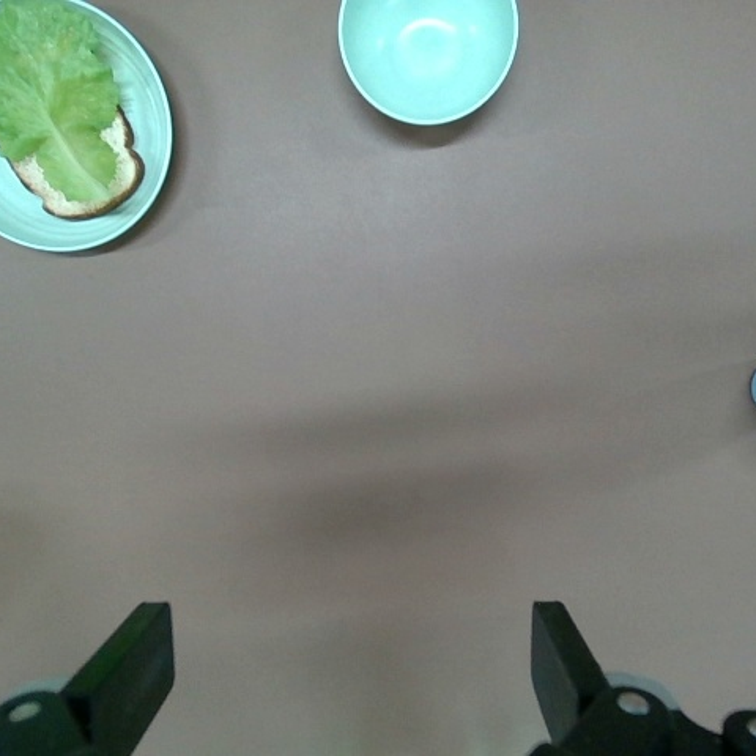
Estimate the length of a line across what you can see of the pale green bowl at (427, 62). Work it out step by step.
True span ≈ 13.2 cm
Edge pixels: (344, 63), (511, 63)
Span in pixels = 511 − 344 = 167 px
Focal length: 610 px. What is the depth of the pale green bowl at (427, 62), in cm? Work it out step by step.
Distance from the camera = focal length × true span / span in pixels = 610 × 13.2 / 167 = 48.2 cm
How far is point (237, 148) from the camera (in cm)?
52.3
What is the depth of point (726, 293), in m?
0.547
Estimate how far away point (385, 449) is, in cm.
57.6
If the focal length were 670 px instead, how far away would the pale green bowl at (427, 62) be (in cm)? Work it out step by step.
Distance from the camera = focal length × true span / span in pixels = 670 × 13.2 / 167 = 53.0 cm
